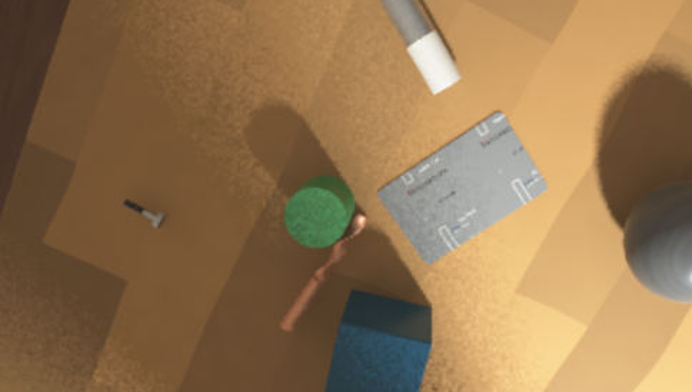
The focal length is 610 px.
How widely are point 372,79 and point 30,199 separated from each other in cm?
21.1

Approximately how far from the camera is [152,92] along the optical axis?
1.203 ft

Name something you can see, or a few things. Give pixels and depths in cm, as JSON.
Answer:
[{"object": "battery", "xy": [415, 27], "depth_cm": 32.1}, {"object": "cylinder", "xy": [319, 211], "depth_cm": 33.1}, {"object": "ball", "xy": [688, 242], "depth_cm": 27.9}, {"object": "bolt", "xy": [147, 213], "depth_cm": 37.6}, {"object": "card", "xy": [463, 189], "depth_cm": 35.2}, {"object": "block", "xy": [379, 355], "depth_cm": 32.8}]

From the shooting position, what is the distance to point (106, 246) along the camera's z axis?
391mm

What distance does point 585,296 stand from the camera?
356 millimetres

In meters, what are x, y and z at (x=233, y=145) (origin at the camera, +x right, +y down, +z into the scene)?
(-0.062, -0.028, 0.367)

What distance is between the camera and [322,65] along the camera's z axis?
13.78 inches

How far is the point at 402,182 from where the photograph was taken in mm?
357

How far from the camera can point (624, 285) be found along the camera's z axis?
13.84 inches

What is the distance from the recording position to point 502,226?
0.355 m

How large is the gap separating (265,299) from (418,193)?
0.378 feet

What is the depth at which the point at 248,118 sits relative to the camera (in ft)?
1.189

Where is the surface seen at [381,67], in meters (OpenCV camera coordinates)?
(0.021, -0.070, 0.346)
